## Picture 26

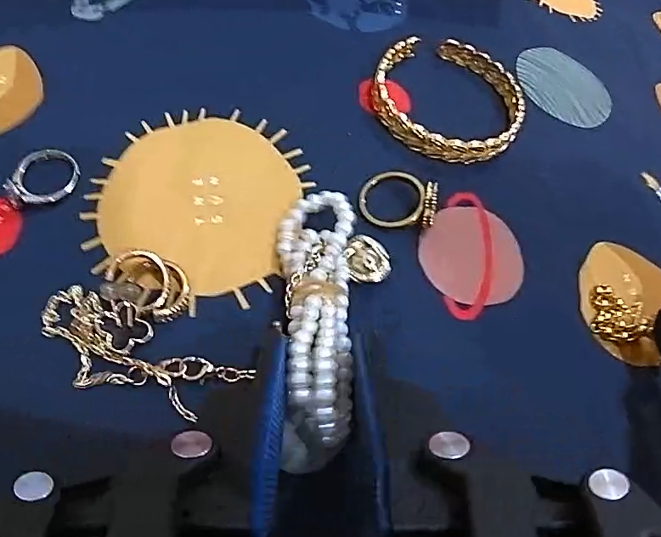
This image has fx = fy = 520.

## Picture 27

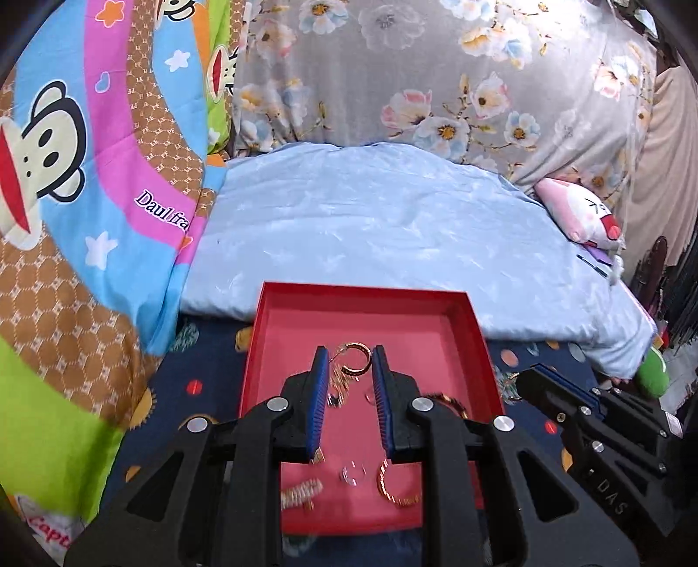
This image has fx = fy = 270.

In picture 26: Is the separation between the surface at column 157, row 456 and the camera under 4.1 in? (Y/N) Y
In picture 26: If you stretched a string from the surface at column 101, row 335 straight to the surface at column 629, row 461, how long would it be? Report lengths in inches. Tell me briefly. Roughly 6.1 in in a straight line.
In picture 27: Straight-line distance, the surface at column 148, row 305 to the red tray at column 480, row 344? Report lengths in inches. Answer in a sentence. They're about 15.3 in apart.
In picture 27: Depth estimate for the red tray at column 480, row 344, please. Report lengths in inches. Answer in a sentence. It's roughly 10.4 in from the lens.
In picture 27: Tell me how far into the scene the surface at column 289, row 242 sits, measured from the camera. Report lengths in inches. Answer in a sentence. The depth is 16.7 in.
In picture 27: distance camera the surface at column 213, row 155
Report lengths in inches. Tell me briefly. Close to 25.2 in.
